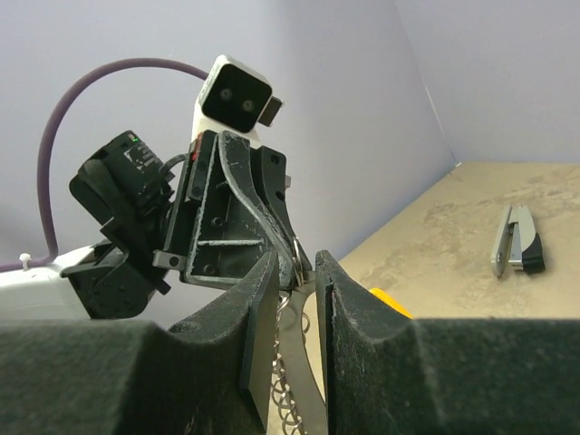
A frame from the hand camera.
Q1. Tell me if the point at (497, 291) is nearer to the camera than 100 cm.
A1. yes

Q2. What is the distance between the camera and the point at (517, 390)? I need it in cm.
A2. The estimated depth of the point at (517, 390) from the camera is 3.1 cm.

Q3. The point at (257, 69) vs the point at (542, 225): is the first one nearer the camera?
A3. no

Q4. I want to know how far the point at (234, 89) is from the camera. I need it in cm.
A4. The range from the camera to the point at (234, 89) is 24.9 cm.

